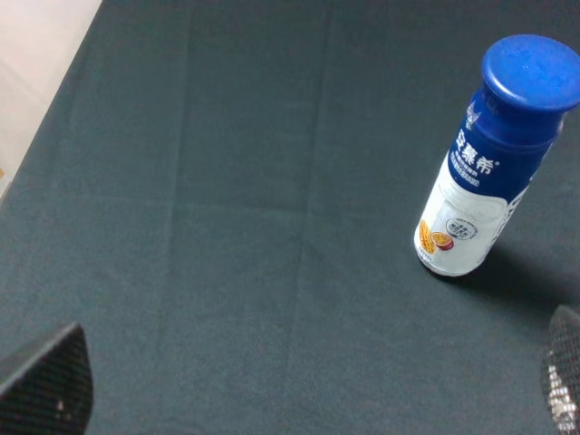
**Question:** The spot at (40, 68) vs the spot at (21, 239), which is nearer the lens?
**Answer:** The spot at (21, 239).

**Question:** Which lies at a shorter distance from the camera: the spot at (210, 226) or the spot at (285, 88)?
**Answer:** The spot at (210, 226).

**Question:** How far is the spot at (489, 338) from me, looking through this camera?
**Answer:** 36.4 cm.

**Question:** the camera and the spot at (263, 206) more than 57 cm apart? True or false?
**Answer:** False.

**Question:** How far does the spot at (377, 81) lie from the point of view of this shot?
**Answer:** 49.0 cm.

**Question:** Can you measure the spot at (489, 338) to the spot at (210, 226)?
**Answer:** 20.7 cm.

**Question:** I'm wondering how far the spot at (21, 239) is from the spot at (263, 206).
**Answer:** 17.4 cm.

